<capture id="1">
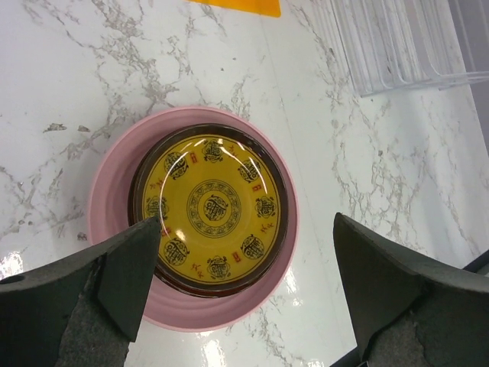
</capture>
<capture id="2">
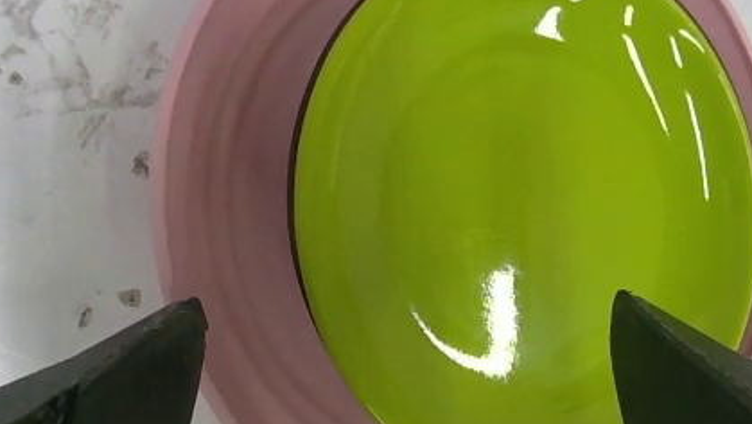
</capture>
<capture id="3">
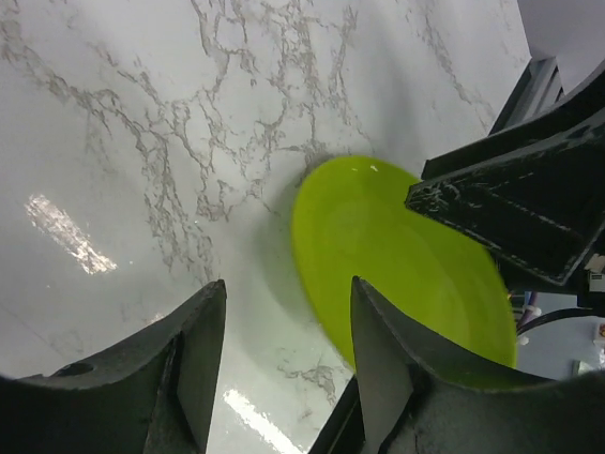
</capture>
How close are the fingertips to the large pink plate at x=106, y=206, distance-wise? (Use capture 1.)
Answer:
133 mm
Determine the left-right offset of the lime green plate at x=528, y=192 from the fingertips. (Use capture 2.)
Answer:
Right 36 mm
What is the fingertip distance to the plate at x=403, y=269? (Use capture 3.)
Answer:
126 mm
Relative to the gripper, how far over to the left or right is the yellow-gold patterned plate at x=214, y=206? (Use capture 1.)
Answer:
Left 30 mm
